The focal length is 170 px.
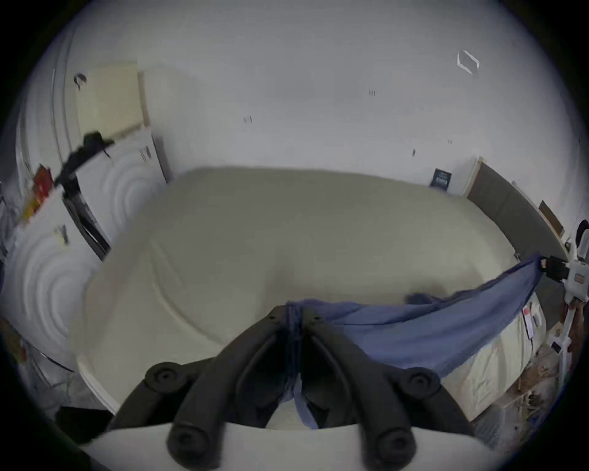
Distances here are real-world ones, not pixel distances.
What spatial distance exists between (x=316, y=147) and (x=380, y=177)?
0.44 meters

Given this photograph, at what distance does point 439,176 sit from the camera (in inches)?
35.14

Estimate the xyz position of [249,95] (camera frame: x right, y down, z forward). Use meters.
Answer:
(-0.235, -0.740, 0.694)

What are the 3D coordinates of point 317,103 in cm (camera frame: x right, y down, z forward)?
(11.6, -68.5, 71.9)

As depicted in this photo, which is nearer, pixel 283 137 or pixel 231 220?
pixel 231 220

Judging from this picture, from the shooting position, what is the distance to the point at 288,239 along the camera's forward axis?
0.52 metres

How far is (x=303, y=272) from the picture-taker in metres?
0.44

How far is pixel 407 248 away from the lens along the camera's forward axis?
0.49 m

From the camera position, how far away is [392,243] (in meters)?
0.51

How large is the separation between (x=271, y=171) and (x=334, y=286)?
759 mm

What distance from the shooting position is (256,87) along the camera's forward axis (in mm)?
667

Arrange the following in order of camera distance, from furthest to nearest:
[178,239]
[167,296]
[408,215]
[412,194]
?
1. [412,194]
2. [408,215]
3. [178,239]
4. [167,296]

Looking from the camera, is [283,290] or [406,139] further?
[406,139]

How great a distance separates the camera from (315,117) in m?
0.78

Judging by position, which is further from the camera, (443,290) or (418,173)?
(418,173)

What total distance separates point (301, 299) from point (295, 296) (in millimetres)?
17

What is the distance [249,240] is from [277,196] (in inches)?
10.81

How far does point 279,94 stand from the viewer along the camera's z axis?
693 millimetres

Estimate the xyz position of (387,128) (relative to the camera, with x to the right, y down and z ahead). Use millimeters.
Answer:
(522, -605, 762)

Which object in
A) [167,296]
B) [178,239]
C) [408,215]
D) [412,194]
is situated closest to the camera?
[167,296]

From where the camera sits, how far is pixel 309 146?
0.89 metres

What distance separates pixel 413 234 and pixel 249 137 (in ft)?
3.10

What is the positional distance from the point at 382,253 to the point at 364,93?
2.666ft
